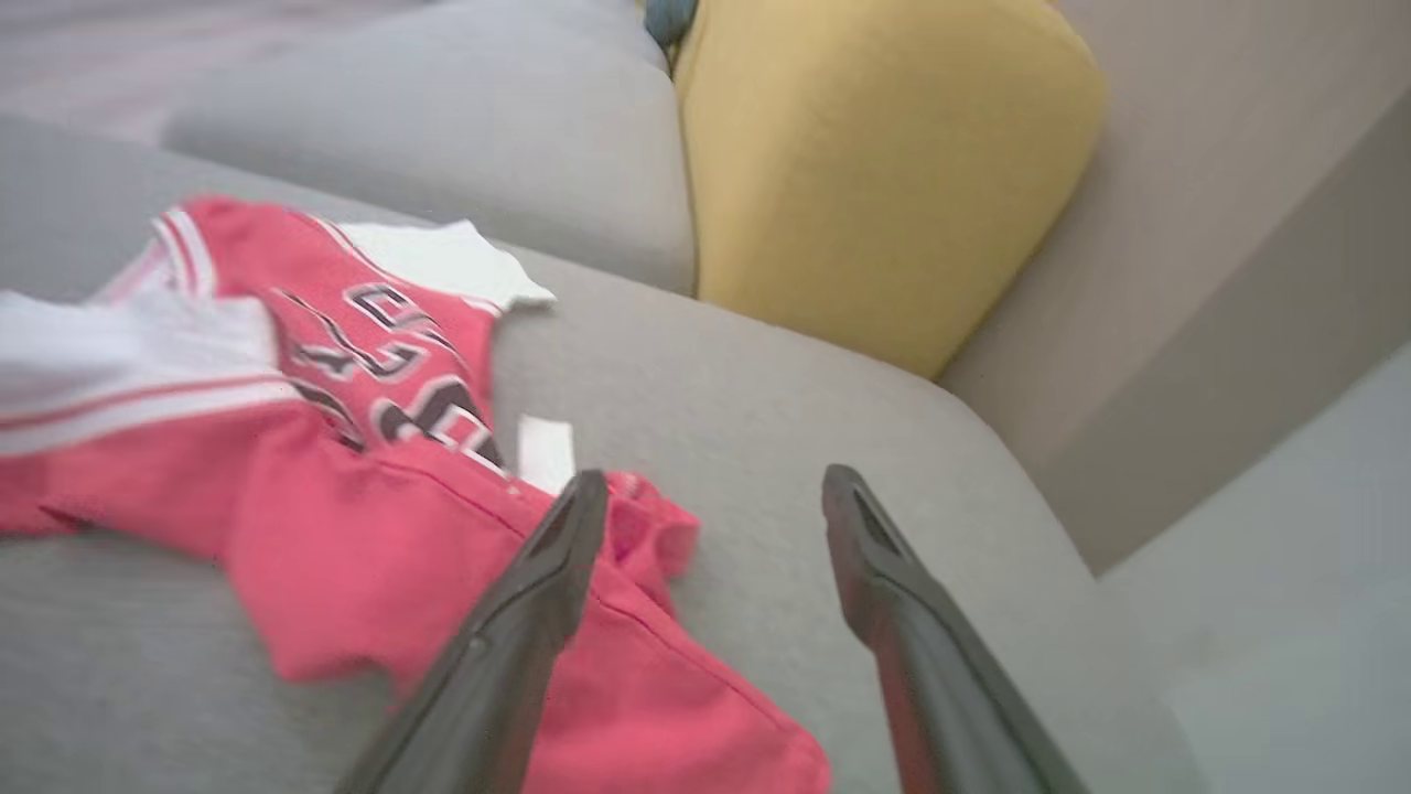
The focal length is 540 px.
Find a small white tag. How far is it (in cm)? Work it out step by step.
Pixel: (546, 437)
Endpoints: (518, 454), (573, 454)
Size in the image = 573 - 518 = 55 px
Actual size ≈ 2.6 cm
Distance = focal length × actual size / size in the image = 540 × 2.6 / 55 = 25.5 cm
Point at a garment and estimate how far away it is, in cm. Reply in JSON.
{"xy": [247, 404], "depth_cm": 20.2}
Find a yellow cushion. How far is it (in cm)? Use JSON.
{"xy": [894, 117], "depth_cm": 48.1}
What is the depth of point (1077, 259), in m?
0.553
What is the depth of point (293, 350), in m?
0.226
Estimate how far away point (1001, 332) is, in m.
0.629
